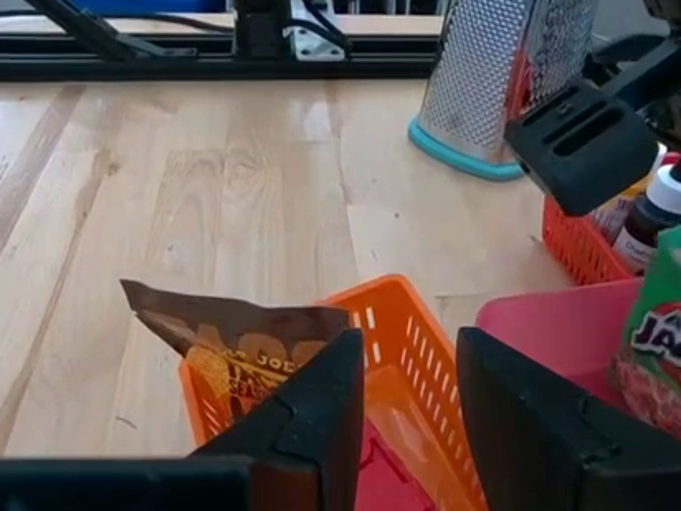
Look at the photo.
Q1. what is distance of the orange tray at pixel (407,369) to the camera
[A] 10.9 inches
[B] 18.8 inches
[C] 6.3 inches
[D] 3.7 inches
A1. [A]

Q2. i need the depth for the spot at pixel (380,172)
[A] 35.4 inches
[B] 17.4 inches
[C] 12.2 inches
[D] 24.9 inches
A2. [B]

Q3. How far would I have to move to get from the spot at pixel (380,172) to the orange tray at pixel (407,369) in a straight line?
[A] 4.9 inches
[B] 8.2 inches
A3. [B]

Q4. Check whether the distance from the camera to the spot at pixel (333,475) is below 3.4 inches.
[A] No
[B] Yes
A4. [B]

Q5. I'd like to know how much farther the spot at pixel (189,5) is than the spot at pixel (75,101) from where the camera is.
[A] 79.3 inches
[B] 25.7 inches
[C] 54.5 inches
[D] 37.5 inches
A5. [C]

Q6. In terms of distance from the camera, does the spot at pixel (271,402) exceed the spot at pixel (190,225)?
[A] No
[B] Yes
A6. [A]

